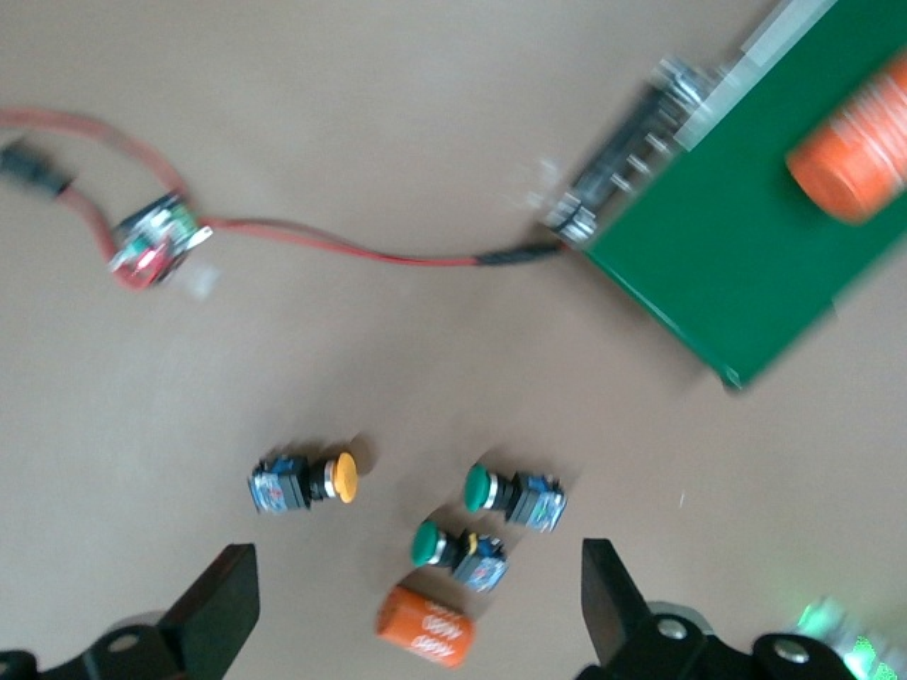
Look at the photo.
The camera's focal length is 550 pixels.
Lengthwise, the orange cylinder comes in at around 8.7 centimetres.
The orange cylinder appears at a camera distance of 47.7 centimetres.
